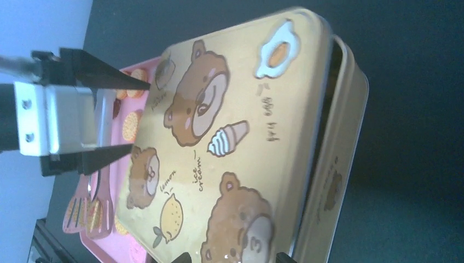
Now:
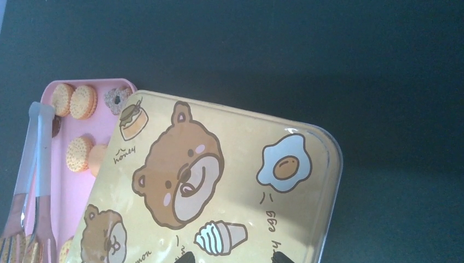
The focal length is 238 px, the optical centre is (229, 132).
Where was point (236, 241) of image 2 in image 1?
[239, 137]
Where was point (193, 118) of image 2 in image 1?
[207, 49]
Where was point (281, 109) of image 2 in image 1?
hidden
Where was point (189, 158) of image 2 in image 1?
[204, 83]
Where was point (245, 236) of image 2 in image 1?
[247, 130]
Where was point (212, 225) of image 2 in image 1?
[221, 131]
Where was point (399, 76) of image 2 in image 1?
out of view
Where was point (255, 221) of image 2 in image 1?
[254, 112]
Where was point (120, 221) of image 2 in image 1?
[155, 153]
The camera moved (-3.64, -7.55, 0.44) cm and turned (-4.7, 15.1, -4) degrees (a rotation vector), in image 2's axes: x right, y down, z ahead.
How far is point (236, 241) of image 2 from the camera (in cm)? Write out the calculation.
Same point in image 1: (239, 137)
Lens distortion: small
With the camera's turn undone = (239, 137) rotated by (4.7, -15.1, 4) degrees = (176, 116)
Shift in y = 116 - 241 = -125 px
Pixels from centre = 116 - 132 = -16 px
Depth = (focal length × move down - pixels from centre × move ahead) / shift = (238 × (-7.55) - (-16) × 0.44) / (-125) = (-1796.9 - (-7.04)) / (-125) = -1789.86 / (-125) = 14.3 cm
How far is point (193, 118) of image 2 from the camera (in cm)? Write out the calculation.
Same point in image 1: (207, 49)
Lens distortion: small
With the camera's turn undone = (207, 49) rotated by (4.7, -15.1, 4) degrees = (146, 17)
Shift in y = 17 - 118 = -101 px
Pixels from centre = 17 - 132 = -115 px
Depth = (focal length × move down - pixels from centre × move ahead) / shift = (238 × (-7.55) - (-115) × 0.44) / (-101) = (-1796.9 - (-50.6)) / (-101) = -1746.3 / (-101) = 17.3 cm
